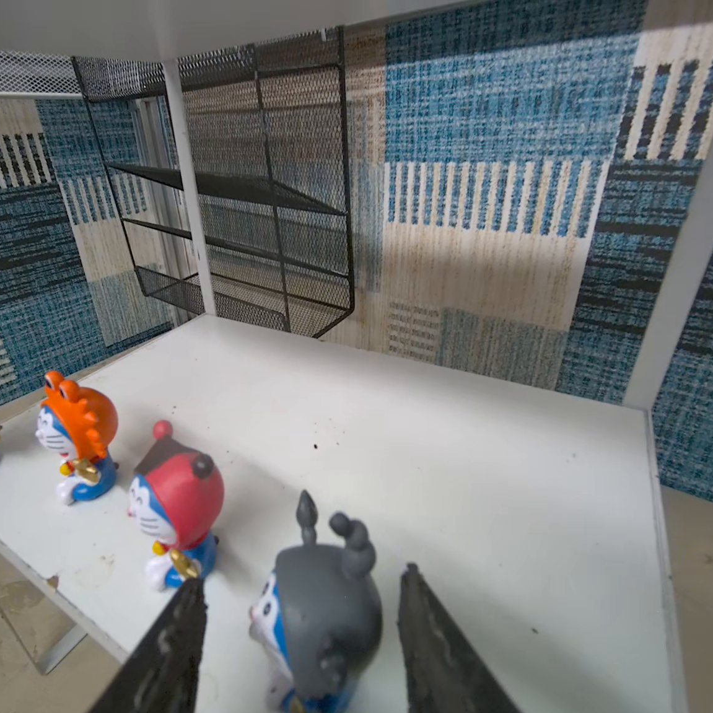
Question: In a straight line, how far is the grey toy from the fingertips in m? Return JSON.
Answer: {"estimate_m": 0.010}

